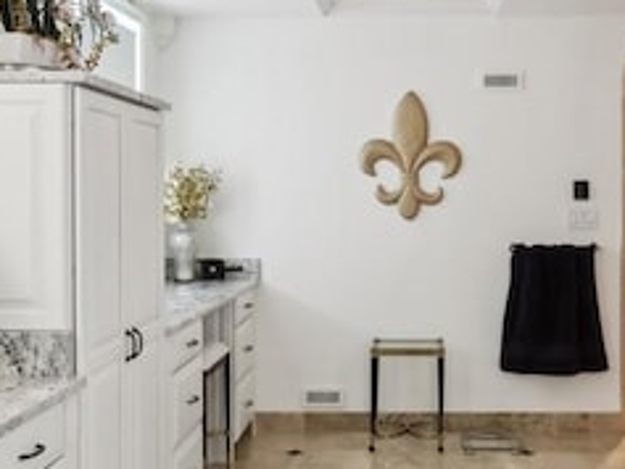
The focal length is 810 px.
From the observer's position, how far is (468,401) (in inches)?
182

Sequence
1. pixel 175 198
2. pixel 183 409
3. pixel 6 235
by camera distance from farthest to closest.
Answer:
1. pixel 175 198
2. pixel 183 409
3. pixel 6 235

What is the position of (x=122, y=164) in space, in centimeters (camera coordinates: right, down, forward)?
(-60, -24, 272)

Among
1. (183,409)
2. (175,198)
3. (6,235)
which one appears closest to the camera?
(6,235)

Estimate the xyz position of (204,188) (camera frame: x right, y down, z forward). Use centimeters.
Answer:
(-57, -27, 454)

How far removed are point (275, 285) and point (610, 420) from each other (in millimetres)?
2043

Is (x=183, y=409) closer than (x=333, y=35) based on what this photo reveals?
Yes

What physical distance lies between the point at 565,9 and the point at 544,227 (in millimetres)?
1228

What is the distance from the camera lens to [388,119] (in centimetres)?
458

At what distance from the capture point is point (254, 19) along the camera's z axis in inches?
182

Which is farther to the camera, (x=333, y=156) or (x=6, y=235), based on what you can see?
(x=333, y=156)

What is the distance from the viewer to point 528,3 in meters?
4.12

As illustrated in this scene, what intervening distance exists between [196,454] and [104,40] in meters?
1.79

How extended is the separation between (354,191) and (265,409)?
1346 millimetres

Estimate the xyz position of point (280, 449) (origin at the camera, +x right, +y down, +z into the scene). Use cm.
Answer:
(-14, 112, 446)

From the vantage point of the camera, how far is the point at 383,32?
454cm

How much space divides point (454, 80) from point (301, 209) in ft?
3.76

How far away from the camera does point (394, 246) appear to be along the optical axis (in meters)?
4.63

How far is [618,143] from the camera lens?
14.4ft

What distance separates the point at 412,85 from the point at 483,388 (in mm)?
1773

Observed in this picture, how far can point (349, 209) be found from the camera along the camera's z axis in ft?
15.3

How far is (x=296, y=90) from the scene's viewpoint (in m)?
4.64

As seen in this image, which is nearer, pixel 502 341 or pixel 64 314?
pixel 64 314
